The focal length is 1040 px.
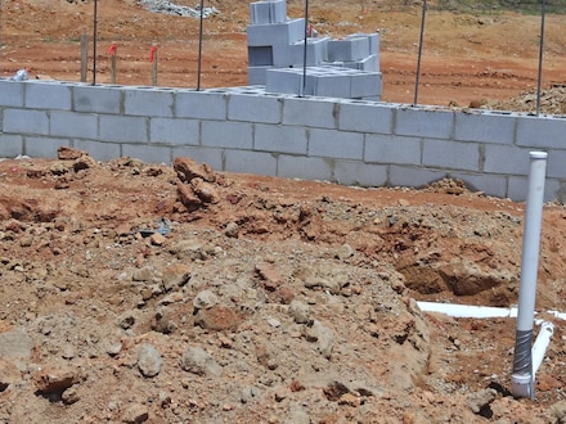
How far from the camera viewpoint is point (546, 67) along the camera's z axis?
22.7 metres

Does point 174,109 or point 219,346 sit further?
point 174,109

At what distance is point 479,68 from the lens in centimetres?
2202

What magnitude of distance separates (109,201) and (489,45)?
56.7 ft

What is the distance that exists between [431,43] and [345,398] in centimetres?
2096

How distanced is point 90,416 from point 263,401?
863mm

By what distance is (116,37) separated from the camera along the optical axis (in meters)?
24.0

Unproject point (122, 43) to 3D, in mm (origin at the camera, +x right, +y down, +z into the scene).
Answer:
(-3568, -3770, 22980)

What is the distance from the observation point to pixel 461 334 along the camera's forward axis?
7.35 m

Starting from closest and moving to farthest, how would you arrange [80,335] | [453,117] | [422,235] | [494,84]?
[80,335] < [422,235] < [453,117] < [494,84]

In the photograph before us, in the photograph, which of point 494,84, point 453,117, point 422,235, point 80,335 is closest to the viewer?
point 80,335

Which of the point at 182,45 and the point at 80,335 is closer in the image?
the point at 80,335

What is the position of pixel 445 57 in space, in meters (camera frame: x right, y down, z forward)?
(3.67, -3.50, 23.55)

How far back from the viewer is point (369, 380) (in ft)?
19.1

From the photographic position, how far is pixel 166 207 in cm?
936

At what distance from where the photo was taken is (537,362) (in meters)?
6.40

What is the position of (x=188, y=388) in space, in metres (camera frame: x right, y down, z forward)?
(-0.48, 0.90, 5.25)

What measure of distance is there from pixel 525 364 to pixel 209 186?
4003mm

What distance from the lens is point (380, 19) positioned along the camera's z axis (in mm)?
27140

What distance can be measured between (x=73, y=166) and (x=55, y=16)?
15.7 m

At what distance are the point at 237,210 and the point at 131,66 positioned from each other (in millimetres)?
11476

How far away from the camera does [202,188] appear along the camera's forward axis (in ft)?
30.0

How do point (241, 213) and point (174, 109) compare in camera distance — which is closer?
point (241, 213)
